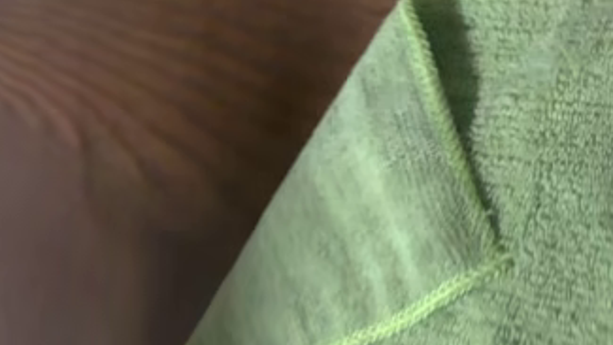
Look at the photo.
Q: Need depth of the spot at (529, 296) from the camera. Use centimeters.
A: around 14.8cm
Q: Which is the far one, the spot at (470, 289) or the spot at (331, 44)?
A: the spot at (331, 44)
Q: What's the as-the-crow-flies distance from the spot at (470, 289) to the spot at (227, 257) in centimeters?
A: around 11.1cm
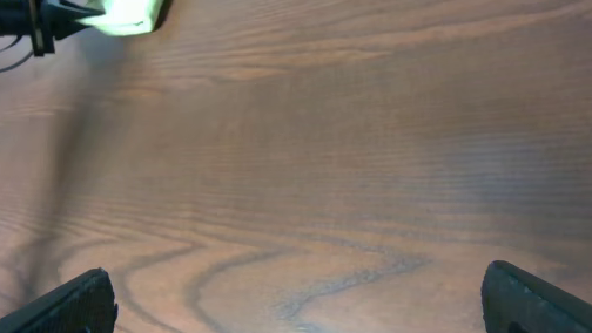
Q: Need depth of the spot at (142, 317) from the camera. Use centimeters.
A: around 34.4cm
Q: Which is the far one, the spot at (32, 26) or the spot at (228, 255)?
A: the spot at (32, 26)
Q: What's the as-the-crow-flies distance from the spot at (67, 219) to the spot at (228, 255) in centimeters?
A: around 24.8cm
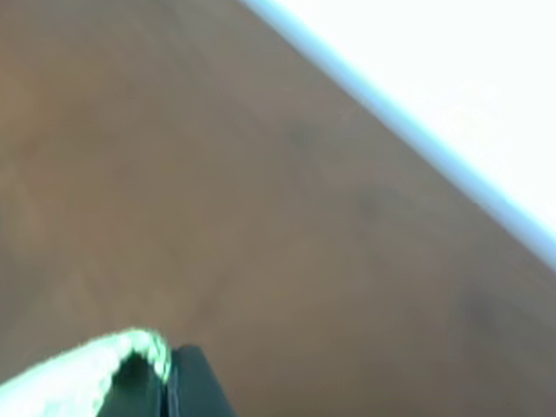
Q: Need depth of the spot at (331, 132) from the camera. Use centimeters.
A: around 53.3cm
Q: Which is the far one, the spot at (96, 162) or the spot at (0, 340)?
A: the spot at (96, 162)
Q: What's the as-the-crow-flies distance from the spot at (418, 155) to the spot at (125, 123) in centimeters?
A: around 25.8cm
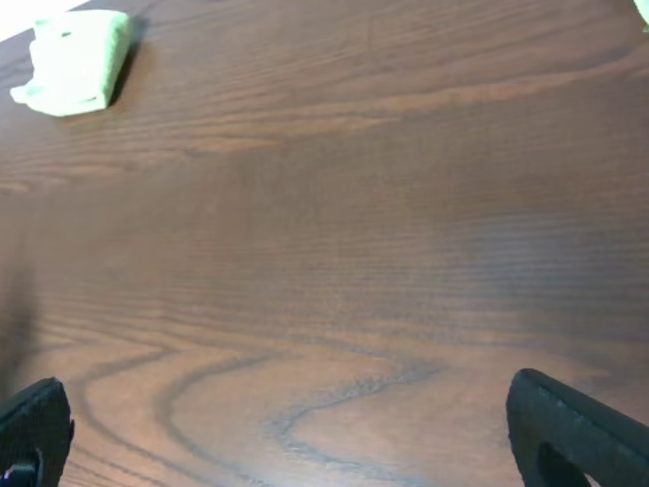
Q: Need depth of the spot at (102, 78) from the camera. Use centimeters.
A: around 48.9cm
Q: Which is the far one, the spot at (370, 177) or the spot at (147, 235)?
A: the spot at (147, 235)
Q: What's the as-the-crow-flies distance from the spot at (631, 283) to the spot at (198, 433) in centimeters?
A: around 26.8cm
